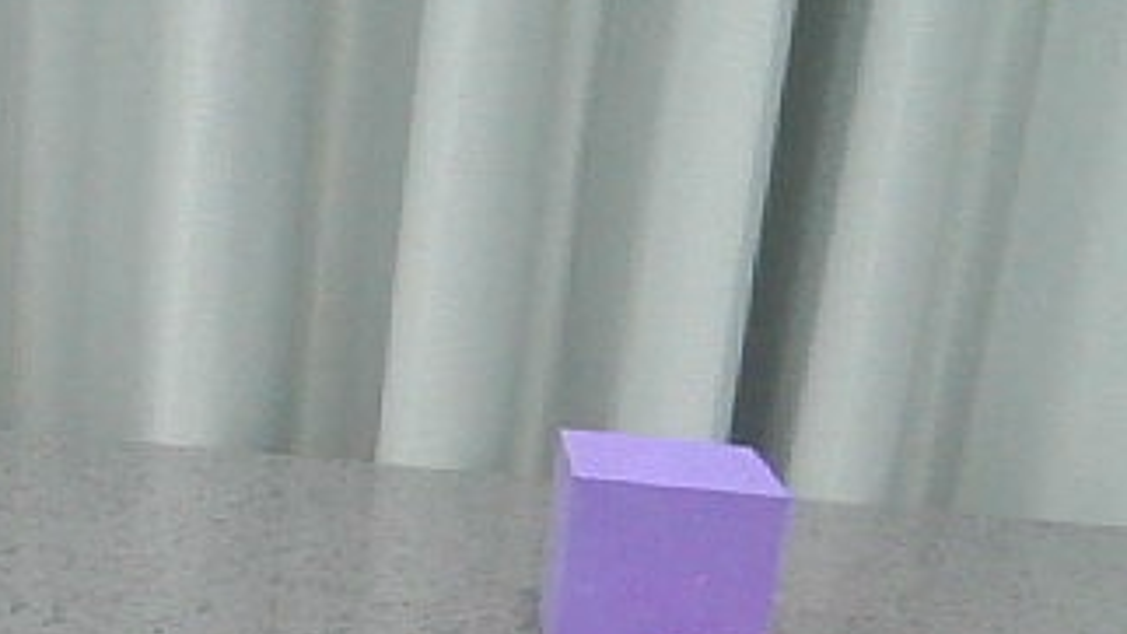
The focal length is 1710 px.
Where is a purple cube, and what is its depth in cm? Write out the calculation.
Location: (663, 523)
Edge pixels: (551, 550), (778, 573)
Size in pixels = sqrt((778 - 551)**2 + (573 - 550)**2) = 228 px
Physical size ~ 6.4 cm
Distance from the camera = focal length * physical size / size in pixels = 1710 * 6.4 / 228 = 48.0 cm
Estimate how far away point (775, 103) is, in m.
0.685
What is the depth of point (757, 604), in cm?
48.3
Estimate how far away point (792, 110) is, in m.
0.707
